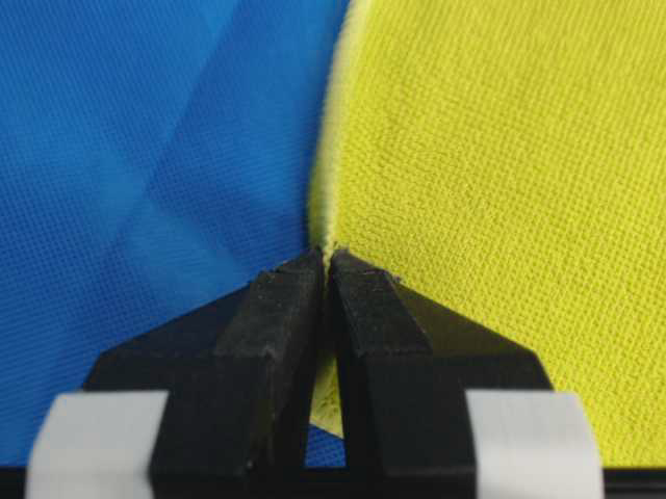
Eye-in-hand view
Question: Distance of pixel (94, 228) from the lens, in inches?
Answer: roughly 6 in

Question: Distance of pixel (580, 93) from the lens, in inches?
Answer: roughly 7 in

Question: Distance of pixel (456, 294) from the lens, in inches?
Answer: roughly 6 in

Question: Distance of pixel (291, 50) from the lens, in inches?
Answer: roughly 7 in

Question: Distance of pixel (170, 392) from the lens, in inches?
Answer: roughly 3 in

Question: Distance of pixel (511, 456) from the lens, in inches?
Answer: roughly 3 in

